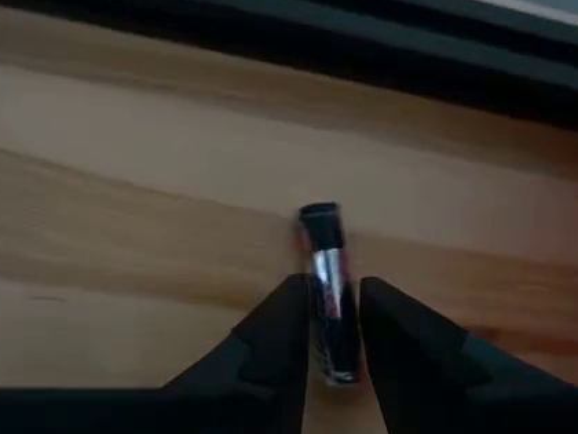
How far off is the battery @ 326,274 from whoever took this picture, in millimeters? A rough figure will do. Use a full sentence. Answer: The estimated depth of the battery @ 326,274 from the camera is 107 millimeters.
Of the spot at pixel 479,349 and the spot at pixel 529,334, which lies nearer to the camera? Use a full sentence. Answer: In this photo, of the spot at pixel 479,349 and the spot at pixel 529,334, the one closer to the camera is the spot at pixel 479,349.
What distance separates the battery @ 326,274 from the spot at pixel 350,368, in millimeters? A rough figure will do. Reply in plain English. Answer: Straight-line distance, the battery @ 326,274 to the spot at pixel 350,368: 22 millimeters.
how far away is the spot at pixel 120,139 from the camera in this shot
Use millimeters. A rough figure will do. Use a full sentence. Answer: Relative to the camera, the spot at pixel 120,139 sits at a depth of 112 millimeters.
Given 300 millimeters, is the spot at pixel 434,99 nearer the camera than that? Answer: yes
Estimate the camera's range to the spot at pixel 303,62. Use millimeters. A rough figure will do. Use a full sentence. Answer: In this image, the depth of the spot at pixel 303,62 is roughly 120 millimeters.
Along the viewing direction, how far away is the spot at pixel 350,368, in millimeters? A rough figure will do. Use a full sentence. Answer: Measured from the camera, the spot at pixel 350,368 is 104 millimeters away.
